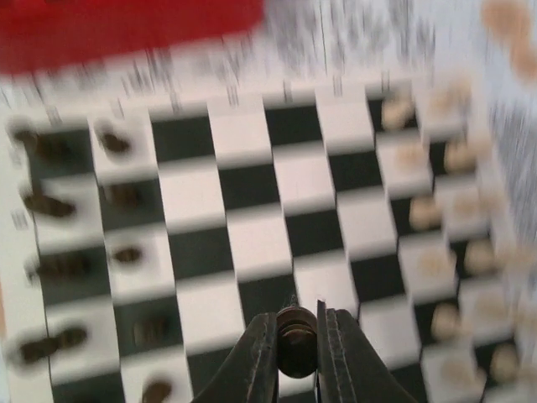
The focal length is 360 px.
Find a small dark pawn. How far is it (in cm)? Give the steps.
Pixel: (149, 329)
Edge pixels: (133, 333), (166, 328)
Size in pixels = √((166 − 133)² + (333 − 328)²) = 33 px
True size ≈ 1.9 cm
Distance from the camera = focal length × true size / size in pixels = 360 × 1.9 / 33 = 20.7 cm
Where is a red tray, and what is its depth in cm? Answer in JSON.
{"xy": [21, 35], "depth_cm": 19.0}
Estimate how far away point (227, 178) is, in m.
0.23
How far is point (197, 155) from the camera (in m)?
0.23
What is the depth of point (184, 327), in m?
0.22
